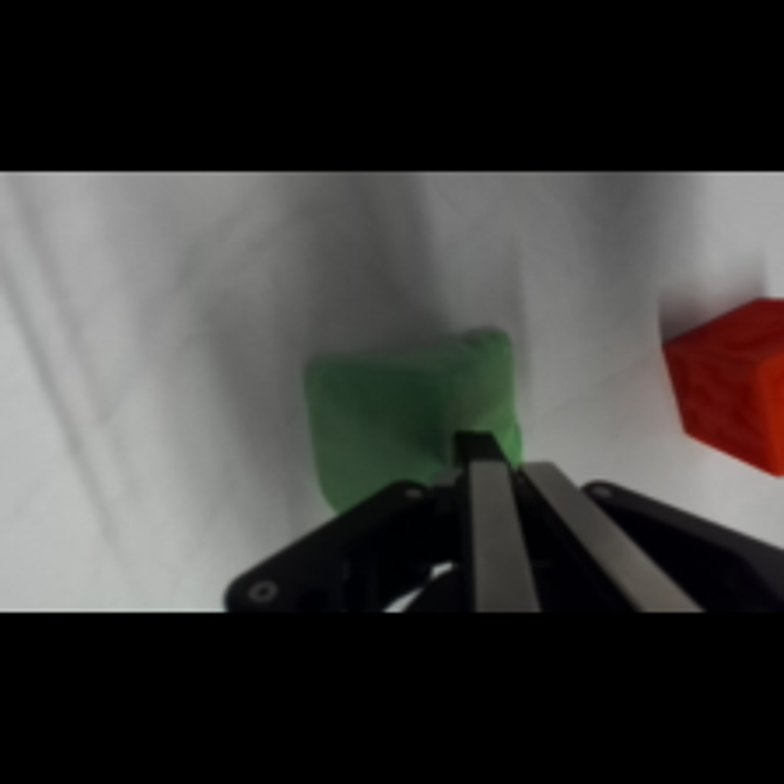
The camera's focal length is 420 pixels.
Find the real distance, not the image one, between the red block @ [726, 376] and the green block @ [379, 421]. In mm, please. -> 153 millimetres
